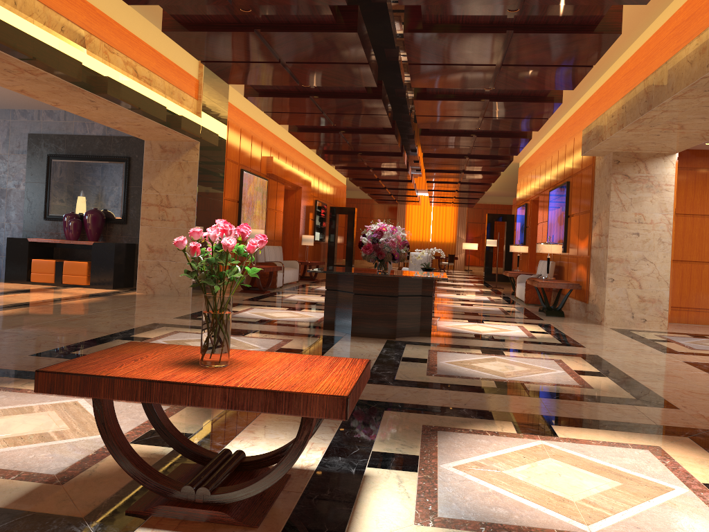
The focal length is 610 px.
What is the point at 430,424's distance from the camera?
3.68 m

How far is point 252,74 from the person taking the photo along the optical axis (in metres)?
8.26

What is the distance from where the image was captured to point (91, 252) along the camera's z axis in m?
11.4

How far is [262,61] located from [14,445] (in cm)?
570

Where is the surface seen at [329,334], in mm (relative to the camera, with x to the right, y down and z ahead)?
(-294, 1085, 7127)

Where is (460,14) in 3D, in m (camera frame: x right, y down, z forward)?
(1.04, -2.23, 6.05)

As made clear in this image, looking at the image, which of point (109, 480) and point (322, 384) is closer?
point (322, 384)

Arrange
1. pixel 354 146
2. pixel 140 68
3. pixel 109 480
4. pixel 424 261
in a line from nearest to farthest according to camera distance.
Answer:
pixel 109 480 < pixel 140 68 < pixel 354 146 < pixel 424 261

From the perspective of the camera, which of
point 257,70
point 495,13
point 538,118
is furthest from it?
point 538,118

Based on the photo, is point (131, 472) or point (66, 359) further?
point (66, 359)

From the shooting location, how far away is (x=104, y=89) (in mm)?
7714

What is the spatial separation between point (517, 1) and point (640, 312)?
19.6 ft

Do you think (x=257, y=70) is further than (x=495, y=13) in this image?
Yes

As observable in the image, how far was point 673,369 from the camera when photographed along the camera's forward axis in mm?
6018

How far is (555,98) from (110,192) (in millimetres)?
8487

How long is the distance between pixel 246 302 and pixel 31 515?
8.13 m

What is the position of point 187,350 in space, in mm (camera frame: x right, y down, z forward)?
(-756, 497, 2787)

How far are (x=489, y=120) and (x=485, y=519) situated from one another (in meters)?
8.71

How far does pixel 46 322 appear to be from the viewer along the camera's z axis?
274 inches

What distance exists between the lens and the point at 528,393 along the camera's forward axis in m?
4.66

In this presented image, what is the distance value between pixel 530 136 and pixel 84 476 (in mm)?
10676

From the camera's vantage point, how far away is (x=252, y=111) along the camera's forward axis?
14.1 metres

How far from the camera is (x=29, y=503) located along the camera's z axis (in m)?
2.35
